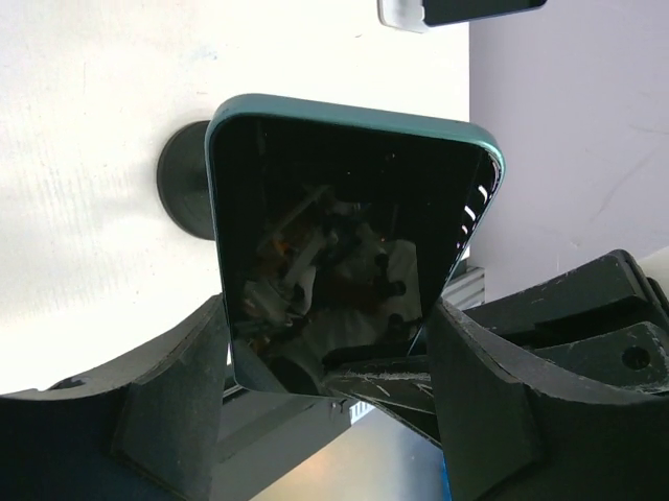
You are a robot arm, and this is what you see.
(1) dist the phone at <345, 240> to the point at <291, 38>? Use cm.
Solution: About 39.4 centimetres apart.
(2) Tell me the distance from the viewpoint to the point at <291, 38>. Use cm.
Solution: The point at <291, 38> sits about 43.1 centimetres away.
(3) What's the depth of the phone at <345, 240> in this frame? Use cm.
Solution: That's 11.3 centimetres.
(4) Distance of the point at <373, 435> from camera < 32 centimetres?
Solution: No
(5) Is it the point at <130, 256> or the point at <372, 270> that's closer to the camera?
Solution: The nearer one is the point at <372, 270>.
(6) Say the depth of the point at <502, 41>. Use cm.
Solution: Roughly 69.8 centimetres from the viewpoint.
